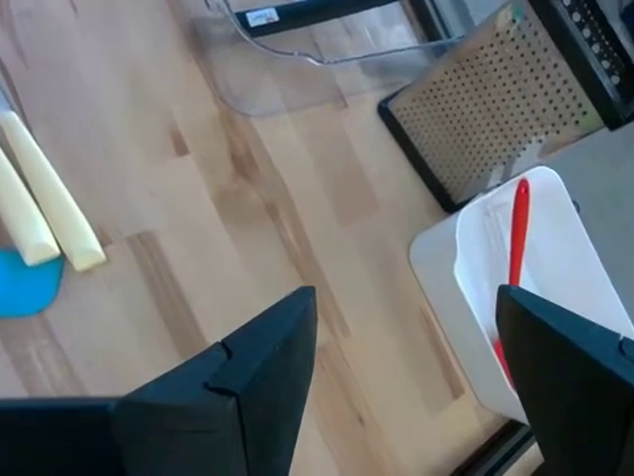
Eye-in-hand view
In the camera image, which side of the handle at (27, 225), right or left, is the one farther from the gripper? Answer: Left.
If the goal is to get the handle nearer the photo's vertical midline, should I tap its right or left side? Answer: Left.
